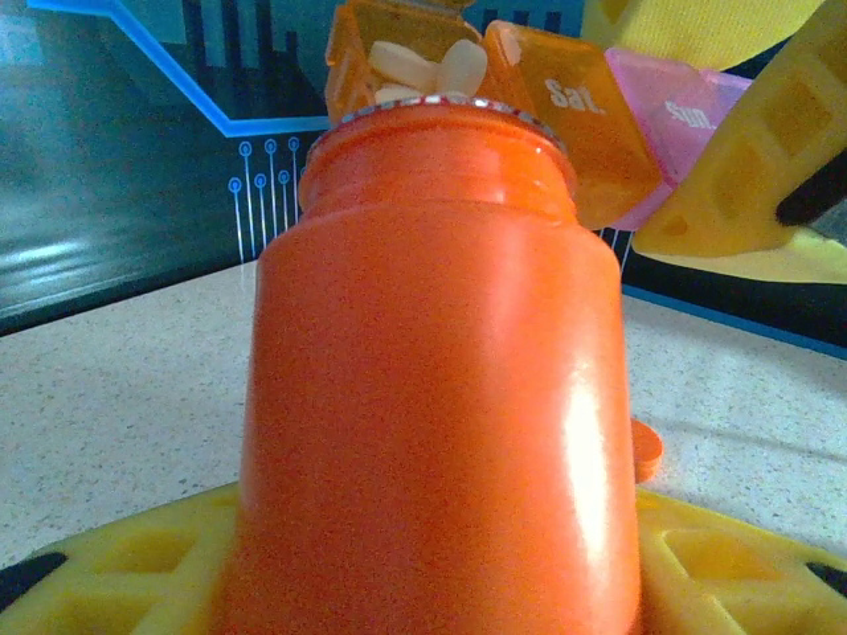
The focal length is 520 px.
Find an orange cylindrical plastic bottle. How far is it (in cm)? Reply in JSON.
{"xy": [437, 470], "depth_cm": 5.0}
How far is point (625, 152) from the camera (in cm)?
9.5
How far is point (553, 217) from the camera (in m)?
0.06
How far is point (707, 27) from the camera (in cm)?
11.2
